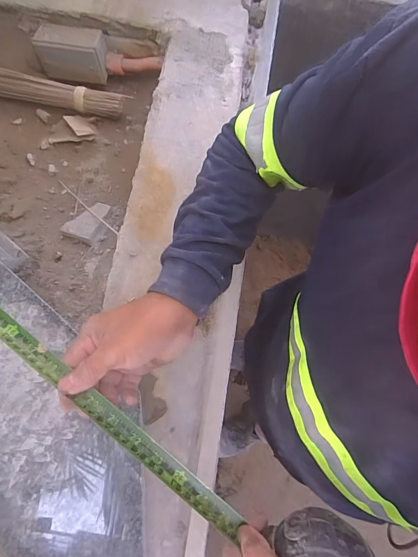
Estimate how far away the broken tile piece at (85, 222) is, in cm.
55.4
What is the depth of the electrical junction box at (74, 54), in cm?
62.9
